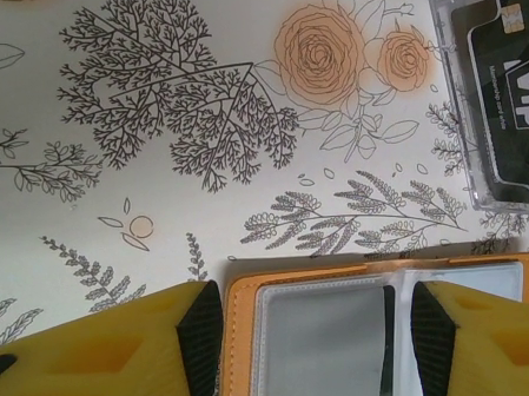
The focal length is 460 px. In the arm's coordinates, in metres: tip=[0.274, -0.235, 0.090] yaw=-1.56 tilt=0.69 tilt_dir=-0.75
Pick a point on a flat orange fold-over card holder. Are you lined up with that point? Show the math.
Flat orange fold-over card holder: at (238, 347)
Going straight down, the gripper lands at: (210, 239)
Error right in the image ≈ 0.008 m
Error up in the image ≈ -0.036 m
Image right, in the arm's axes = (cos(yaw), sin(yaw)) = (cos(-1.56), sin(-1.56)) = (0.011, -1.000)
Image up, in the arm's axes = (-sin(yaw), cos(yaw)) = (1.000, 0.011)
Move = error right × image right + error up × image up = 0.008 × (0.011, -1.000) + (-0.036) × (1.000, 0.011) = (-0.036, -0.008) m
Target = tip + move = (0.274, -0.235) + (-0.036, -0.008) = (0.238, -0.243) m
Distance to move = √((-0.036)² + (-0.008)²) = 0.037 m
Lined up (within 0.02 m)? 0.037 ≥ 0.02, so no
